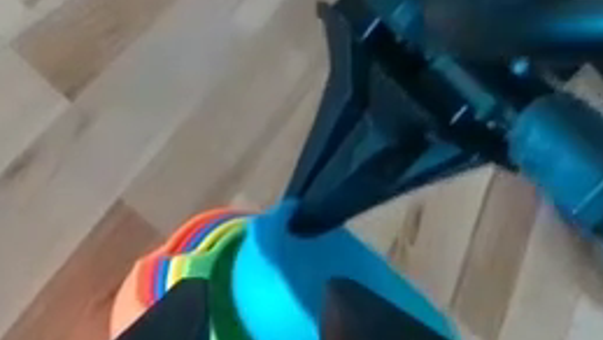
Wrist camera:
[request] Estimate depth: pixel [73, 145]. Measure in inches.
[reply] That's 12.8 in.
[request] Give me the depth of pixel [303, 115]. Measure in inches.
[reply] Pixel [303, 115] sits about 16.7 in away.
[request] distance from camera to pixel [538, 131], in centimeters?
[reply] I'd say 18.7 cm.
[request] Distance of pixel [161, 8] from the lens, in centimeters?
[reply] Approximately 38.9 cm.
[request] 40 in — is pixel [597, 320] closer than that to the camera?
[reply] yes
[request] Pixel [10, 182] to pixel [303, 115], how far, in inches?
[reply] I get 6.9 in.
